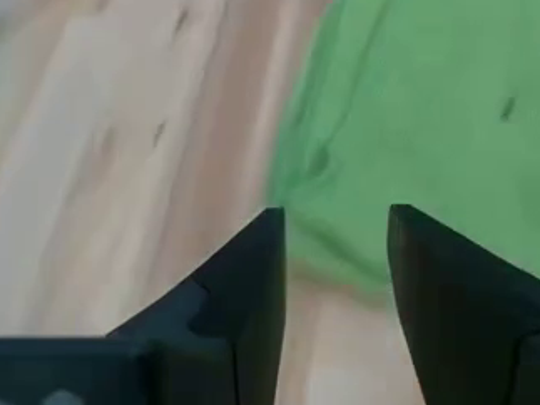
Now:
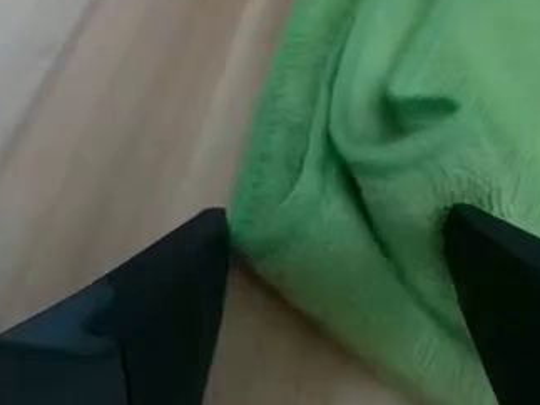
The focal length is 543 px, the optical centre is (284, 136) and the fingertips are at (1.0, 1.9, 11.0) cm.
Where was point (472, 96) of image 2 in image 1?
[383, 130]
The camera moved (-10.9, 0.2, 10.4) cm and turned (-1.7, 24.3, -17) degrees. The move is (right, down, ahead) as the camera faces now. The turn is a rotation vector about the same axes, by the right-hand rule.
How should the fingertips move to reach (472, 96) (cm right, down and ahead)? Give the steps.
Match in image 1: (383, 130)
Lens distortion: small
Corrected for the turn = (383, 130) rotated by (1.7, -24.3, 17) degrees = (152, 109)
Parallax in x = 152 - 472 = -320 px
Pixels from centre = 152 - 284 = -132 px
Depth = (focal length · move right - pixels from centre · move ahead) / parallax = (543 · (-10.9) - (-132) · 10.4) / (-320) = (-5918.7 - (-1372.8)) / (-320) = -4545.9 / (-320) = 14.2 cm
Right of the camera = (x - centre x) · depth / focal length = (472 - 284) · 14.2 / 543 = 4.9 cm
Down from the camera = (y - centre y) · depth / focal length = (96 - 136) · 14.2 / 543 = -1.0 cm
Offset = (right, down, depth) - fingertips = (4.9, -1.0, 14.2) - (1.0, 1.9, 11.0) = (3.9, -2.9, 3.2) cm
Between the fingers? no
